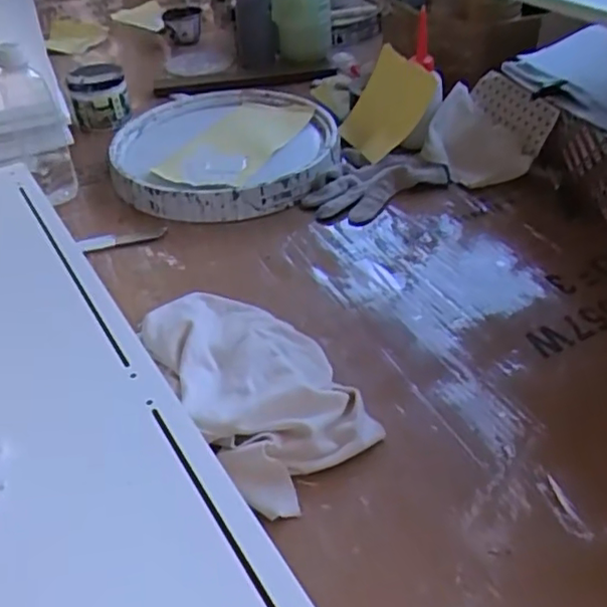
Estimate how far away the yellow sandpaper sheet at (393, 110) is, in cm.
80.2
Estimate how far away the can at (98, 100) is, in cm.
95.4
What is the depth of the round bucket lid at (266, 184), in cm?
84.5
